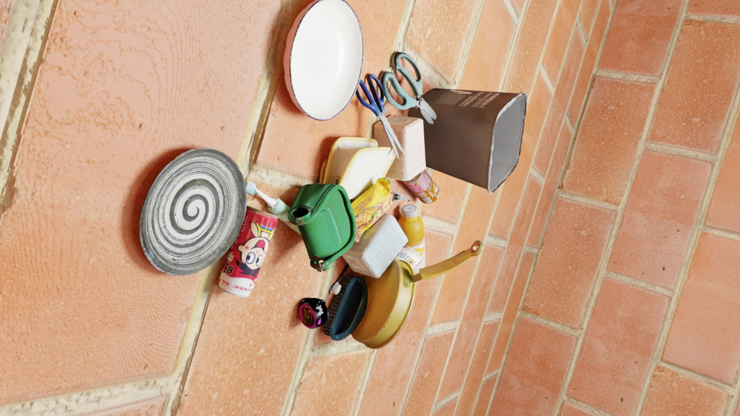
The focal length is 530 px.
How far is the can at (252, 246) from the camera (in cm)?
81.3
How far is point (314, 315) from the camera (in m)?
1.00
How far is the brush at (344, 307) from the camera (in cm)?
112.0
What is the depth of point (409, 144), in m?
1.06
